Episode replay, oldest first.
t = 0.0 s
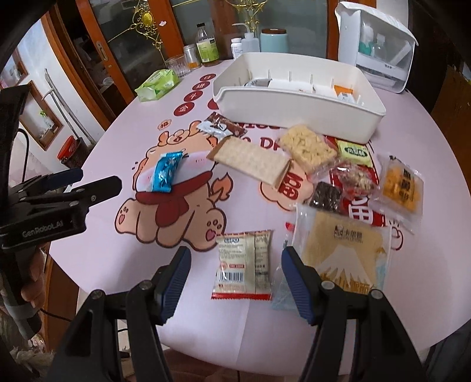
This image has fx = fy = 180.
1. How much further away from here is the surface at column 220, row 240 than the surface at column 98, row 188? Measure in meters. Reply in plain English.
Roughly 0.096 m farther from the camera.
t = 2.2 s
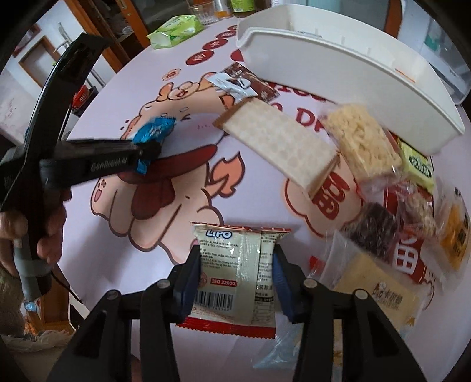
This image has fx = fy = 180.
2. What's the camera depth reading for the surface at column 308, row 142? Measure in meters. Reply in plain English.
The surface at column 308, row 142 sits about 0.150 m away.
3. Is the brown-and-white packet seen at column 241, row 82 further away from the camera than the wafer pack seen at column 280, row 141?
Yes
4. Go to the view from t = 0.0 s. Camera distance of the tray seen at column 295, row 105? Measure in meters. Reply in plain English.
0.245 m.
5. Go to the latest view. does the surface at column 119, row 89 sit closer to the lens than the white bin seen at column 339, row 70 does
No
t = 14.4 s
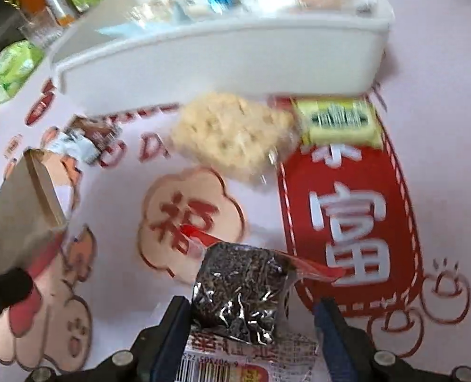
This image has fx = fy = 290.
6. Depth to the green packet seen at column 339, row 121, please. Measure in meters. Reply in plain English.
Around 0.200 m.
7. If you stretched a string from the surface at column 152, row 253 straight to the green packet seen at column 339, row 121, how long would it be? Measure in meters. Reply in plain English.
Around 0.165 m, point to point.
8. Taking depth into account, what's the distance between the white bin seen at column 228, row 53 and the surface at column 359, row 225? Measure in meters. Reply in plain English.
About 0.156 m.
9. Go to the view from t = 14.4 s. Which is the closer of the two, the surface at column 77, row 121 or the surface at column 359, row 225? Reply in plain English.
The surface at column 359, row 225 is nearer.
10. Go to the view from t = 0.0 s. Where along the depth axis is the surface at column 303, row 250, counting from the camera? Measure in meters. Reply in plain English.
It's roughly 0.178 m from the lens.
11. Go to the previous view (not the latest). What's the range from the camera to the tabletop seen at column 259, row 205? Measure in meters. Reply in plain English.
Roughly 0.156 m.
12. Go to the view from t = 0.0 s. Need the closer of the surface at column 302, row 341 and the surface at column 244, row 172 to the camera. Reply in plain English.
The surface at column 302, row 341, I think.
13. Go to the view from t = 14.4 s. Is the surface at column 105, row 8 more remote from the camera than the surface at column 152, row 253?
Yes
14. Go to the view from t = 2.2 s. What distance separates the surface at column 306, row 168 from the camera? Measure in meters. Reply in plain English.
Approximately 0.145 m.
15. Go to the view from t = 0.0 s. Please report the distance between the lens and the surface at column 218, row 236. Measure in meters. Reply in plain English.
It's about 0.214 m away.
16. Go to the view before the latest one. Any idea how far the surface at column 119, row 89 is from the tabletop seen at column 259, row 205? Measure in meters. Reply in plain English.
My estimate is 0.409 m.
